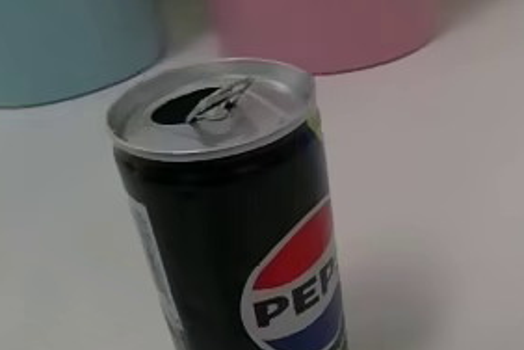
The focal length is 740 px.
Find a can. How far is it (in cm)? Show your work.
Location: (244, 255)
Edges: (150, 268), (334, 239)
Size in pixels = √((334 - 150)² + (268 - 239)²) = 186 px
Actual size ≈ 4.9 cm
Depth = focal length · actual size / size in pixels = 740 · 4.9 / 186 = 19.5 cm
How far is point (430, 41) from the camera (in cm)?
46.2
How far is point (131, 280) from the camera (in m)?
0.293
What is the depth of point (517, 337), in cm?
24.7
